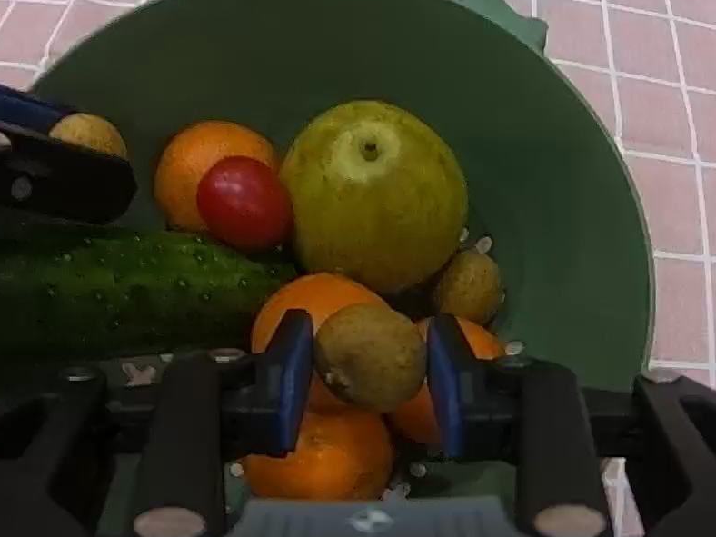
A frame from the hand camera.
If the red tomato at (243, 202) and the cucumber were swept rightward together in the camera's view, which of the cucumber or the red tomato at (243, 202) would be at the back, liable to be bumped from behind? -> The cucumber.
After rotating this photo by 360 degrees, is the cucumber to the right or left of the red tomato at (243, 202)? -> Left.
Between the green bowl at (564, 138) and the image centre, which has the larger pixel x-coordinate, the centre or the object? -> The object.
If a curtain were drawn across the photo starting from the right edge, would the green bowl at (564, 138) be hidden before the centre is? -> Yes.
